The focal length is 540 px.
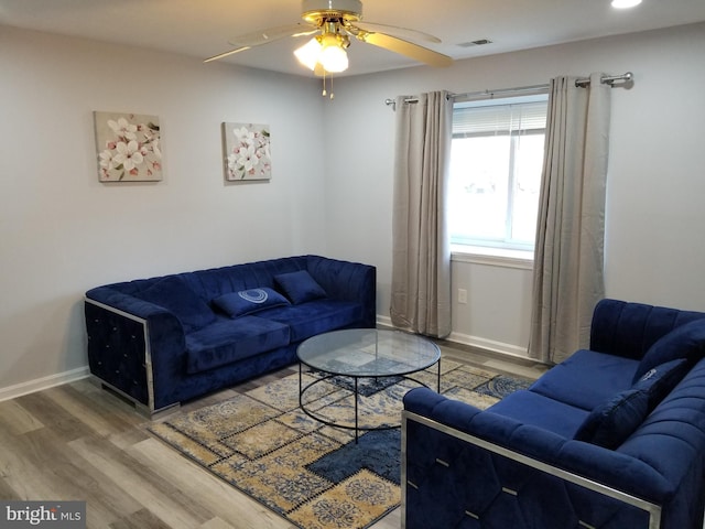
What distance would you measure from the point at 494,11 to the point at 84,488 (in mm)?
3286

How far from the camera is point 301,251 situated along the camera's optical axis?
5.44 metres

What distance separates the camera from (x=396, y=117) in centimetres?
480

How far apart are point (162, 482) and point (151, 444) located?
407mm

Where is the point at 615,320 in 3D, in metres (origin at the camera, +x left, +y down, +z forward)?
(-1.57, 0.33, 3.24)

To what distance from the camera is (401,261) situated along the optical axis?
4.94 metres

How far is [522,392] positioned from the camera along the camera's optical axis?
108 inches

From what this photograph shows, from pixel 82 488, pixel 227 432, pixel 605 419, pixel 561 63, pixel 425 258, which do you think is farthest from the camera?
pixel 425 258

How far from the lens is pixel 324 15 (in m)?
2.34

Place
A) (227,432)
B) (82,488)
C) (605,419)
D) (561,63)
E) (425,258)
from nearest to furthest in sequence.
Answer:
(605,419) → (82,488) → (227,432) → (561,63) → (425,258)

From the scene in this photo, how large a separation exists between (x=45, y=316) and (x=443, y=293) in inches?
120

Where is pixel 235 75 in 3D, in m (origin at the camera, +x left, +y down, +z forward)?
(1.00, -1.61, 4.63)

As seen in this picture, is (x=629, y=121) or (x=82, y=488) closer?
(x=82, y=488)

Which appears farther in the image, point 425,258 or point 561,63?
point 425,258

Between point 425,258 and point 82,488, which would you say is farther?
point 425,258

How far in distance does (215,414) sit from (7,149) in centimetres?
216

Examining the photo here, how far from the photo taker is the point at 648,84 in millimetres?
3582

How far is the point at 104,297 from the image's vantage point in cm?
367

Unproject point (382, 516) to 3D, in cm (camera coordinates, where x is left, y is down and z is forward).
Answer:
(-14, 112, 242)

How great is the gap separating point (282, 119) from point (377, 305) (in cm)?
201

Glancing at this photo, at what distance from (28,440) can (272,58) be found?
313 centimetres

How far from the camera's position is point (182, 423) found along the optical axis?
10.8ft

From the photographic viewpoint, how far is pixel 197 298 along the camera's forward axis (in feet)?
13.5
